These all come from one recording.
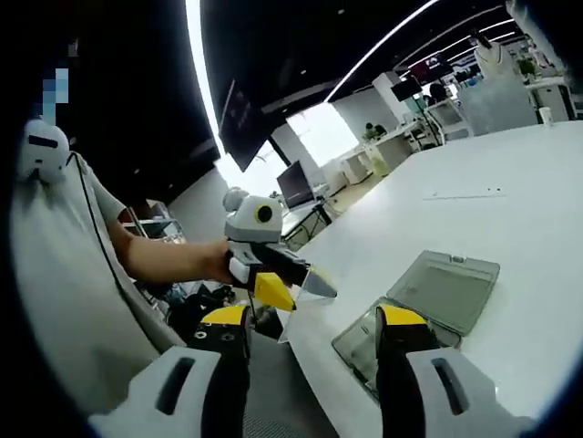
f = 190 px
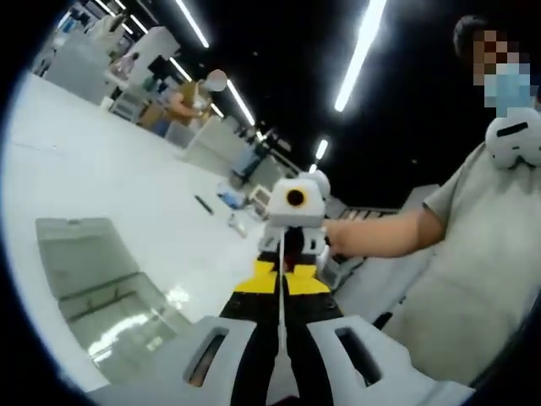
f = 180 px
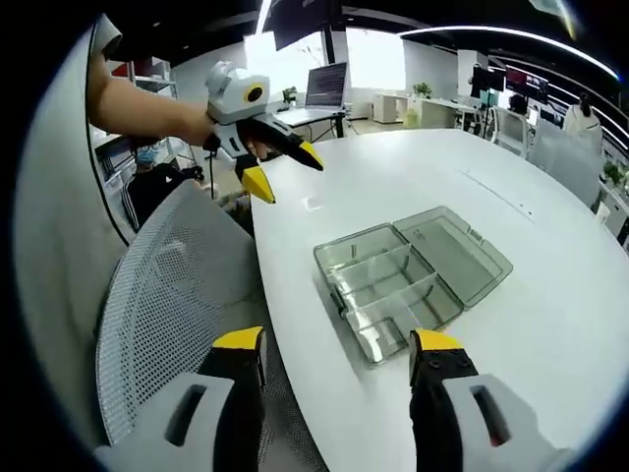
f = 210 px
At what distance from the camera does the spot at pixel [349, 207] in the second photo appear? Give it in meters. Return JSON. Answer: {"answer_m": 5.92}
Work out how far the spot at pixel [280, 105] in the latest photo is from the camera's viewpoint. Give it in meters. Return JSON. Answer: {"answer_m": 2.33}
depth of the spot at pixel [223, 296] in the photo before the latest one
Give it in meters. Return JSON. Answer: {"answer_m": 0.35}
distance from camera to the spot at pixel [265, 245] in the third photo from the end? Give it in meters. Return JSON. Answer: {"answer_m": 0.26}
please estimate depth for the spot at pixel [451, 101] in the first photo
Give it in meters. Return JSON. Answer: {"answer_m": 1.25}
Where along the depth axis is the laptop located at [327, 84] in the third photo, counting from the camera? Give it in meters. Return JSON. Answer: {"answer_m": 0.78}
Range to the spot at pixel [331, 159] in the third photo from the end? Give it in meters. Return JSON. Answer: {"answer_m": 4.95}
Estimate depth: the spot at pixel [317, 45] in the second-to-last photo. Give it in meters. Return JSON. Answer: {"answer_m": 2.03}
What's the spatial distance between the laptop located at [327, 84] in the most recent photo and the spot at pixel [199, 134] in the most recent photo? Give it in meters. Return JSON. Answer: {"answer_m": 0.82}
